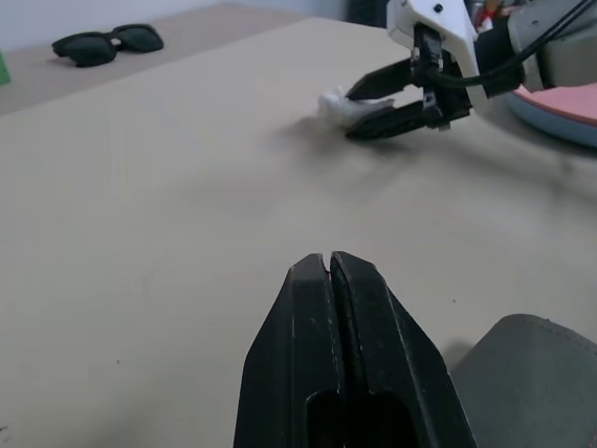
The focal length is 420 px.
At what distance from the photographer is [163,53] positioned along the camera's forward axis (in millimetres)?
531

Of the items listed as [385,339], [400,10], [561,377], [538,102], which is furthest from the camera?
[538,102]

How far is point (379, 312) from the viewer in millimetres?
70

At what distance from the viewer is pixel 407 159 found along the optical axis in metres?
0.326

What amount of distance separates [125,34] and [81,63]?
0.075 meters

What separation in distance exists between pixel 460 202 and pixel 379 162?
69 millimetres

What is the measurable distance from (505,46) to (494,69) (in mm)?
19

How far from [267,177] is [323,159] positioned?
5.0 cm

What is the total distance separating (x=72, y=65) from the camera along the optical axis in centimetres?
48.6

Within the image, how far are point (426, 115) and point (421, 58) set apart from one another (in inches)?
2.21

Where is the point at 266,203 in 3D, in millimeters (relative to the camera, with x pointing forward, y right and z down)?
(270, -21, -13)

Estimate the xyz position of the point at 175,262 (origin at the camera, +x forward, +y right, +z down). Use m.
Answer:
(0.222, -0.066, 0.021)

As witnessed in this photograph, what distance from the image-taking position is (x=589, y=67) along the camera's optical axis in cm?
26.7

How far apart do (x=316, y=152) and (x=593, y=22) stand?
0.632 ft

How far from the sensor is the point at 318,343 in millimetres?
64

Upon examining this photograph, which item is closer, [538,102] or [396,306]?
[396,306]

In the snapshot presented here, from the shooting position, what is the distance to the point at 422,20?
0.257m

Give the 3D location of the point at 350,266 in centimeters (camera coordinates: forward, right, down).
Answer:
(8.3, 1.0, 0.8)

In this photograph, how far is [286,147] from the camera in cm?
33.3

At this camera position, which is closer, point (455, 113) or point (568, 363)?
point (568, 363)

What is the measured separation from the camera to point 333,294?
0.080 meters

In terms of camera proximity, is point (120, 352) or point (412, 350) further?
point (120, 352)

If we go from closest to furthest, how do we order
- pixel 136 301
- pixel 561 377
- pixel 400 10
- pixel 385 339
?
pixel 385 339 < pixel 561 377 < pixel 136 301 < pixel 400 10
